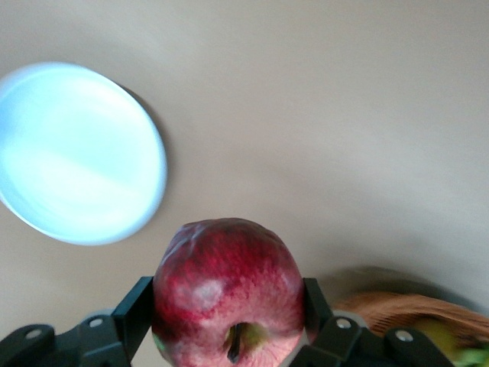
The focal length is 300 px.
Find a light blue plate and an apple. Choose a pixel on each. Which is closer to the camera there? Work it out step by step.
Light blue plate: at (84, 158), depth ~ 34.3 cm
Apple: at (228, 284), depth ~ 11.8 cm
Comparison: 11.8 < 34.3
Closer to the camera: apple
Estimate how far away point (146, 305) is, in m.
0.141
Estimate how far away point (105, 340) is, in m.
0.099
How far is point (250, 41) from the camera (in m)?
0.319
